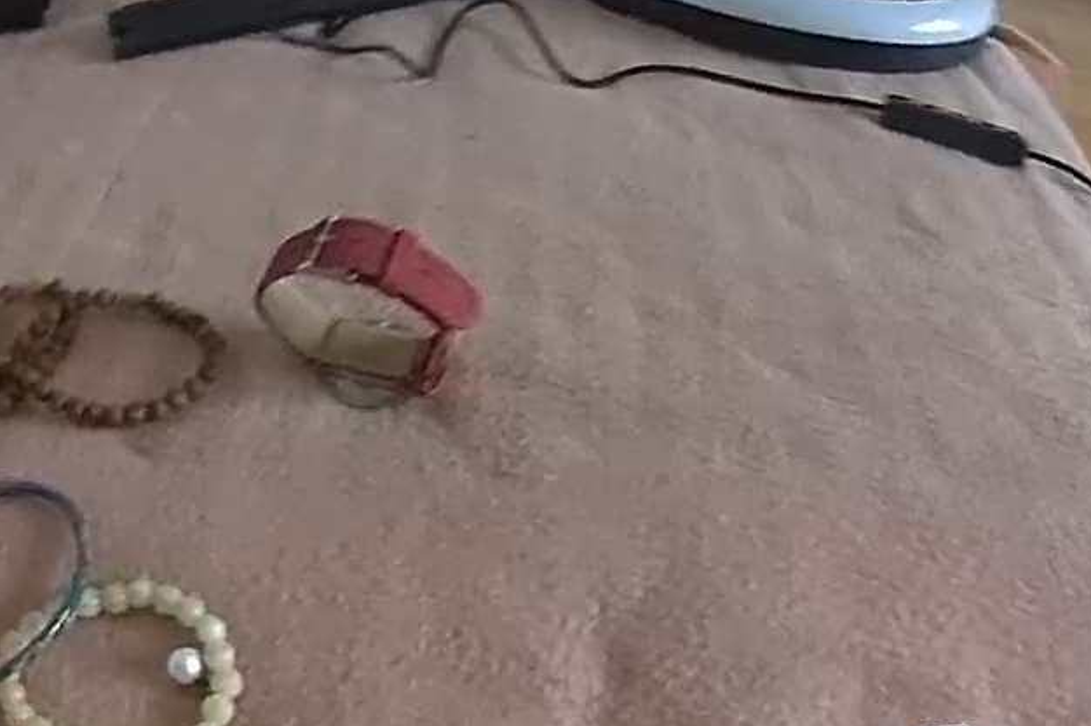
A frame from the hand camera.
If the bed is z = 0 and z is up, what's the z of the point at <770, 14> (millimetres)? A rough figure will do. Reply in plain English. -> It's 28 mm up.
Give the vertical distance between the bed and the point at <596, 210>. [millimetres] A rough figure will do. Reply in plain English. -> Its height is 0 mm.
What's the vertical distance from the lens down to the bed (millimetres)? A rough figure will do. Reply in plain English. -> The camera is at 224 mm.
